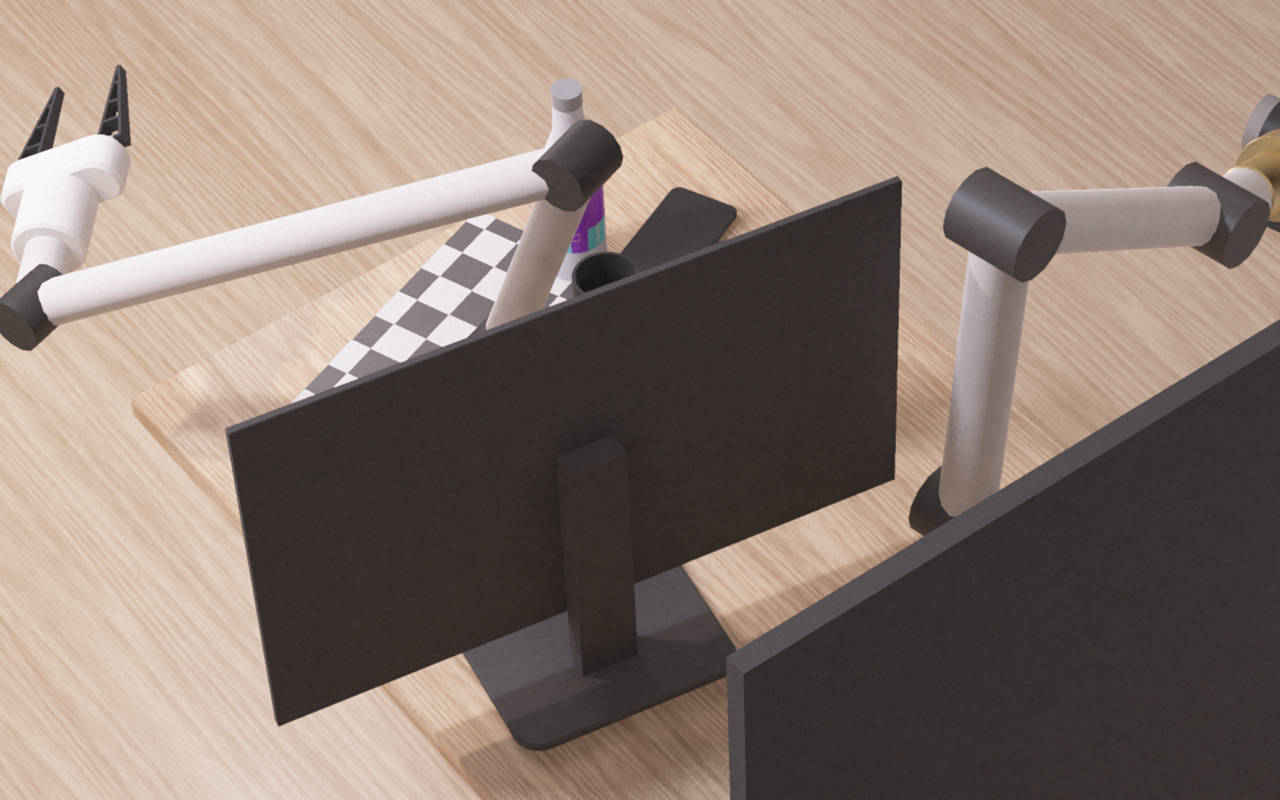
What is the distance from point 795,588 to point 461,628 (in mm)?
339

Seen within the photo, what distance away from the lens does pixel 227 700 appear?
421.7 centimetres

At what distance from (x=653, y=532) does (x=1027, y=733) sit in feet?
1.530

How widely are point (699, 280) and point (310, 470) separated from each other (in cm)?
36.0

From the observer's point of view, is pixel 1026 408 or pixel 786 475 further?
pixel 1026 408

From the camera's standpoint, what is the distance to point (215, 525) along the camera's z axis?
439.7cm

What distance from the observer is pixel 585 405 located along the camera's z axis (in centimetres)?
312.8

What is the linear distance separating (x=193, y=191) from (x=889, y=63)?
929mm

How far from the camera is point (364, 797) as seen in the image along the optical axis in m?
4.117

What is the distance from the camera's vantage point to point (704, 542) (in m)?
3.330

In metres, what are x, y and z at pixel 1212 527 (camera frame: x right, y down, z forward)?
(0.453, 0.101, 2.945)

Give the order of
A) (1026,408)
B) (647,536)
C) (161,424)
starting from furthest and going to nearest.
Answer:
1. (1026,408)
2. (161,424)
3. (647,536)

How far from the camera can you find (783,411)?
3.256m

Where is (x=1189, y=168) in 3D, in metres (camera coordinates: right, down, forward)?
(0.494, -0.208, 3.342)

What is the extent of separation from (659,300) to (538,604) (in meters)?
0.346

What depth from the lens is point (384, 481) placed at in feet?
10.089

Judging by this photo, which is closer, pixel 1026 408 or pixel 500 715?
pixel 500 715

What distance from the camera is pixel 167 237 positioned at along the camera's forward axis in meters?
4.732

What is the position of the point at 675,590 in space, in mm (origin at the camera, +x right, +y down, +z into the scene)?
(32, 174, 3400)

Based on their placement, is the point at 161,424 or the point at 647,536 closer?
the point at 647,536

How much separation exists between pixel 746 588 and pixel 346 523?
1.560 feet

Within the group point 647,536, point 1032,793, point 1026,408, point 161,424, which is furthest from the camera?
point 1026,408

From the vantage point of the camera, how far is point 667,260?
3.690 meters
